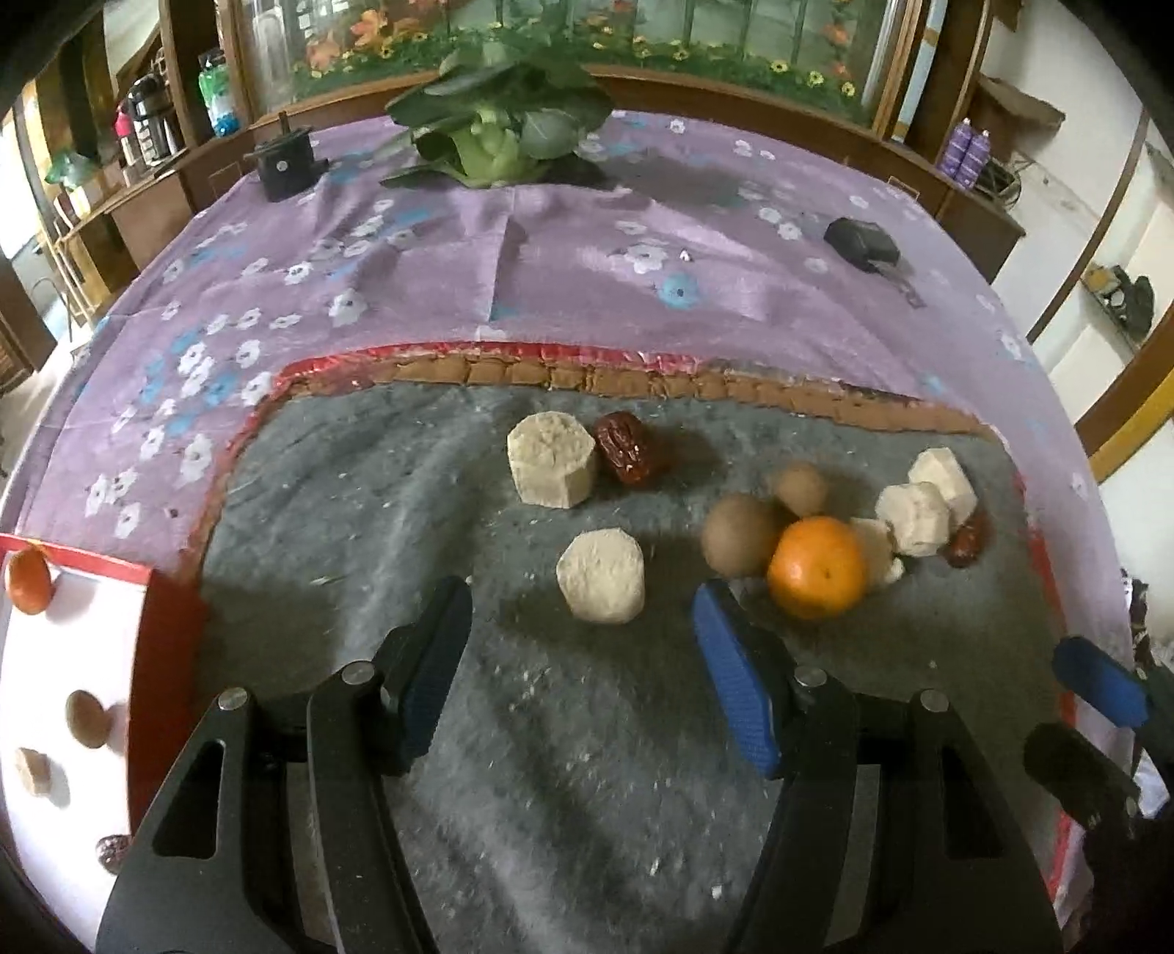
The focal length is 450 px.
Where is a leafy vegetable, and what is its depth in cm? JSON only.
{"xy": [500, 124], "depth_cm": 22.8}
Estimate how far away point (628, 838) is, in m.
0.097
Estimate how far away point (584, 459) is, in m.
0.140
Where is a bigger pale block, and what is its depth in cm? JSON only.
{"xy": [549, 468], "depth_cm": 13.7}
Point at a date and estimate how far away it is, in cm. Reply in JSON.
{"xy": [624, 448], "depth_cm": 14.3}
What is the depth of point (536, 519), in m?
0.147
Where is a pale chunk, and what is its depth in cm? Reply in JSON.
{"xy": [602, 575], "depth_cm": 12.4}
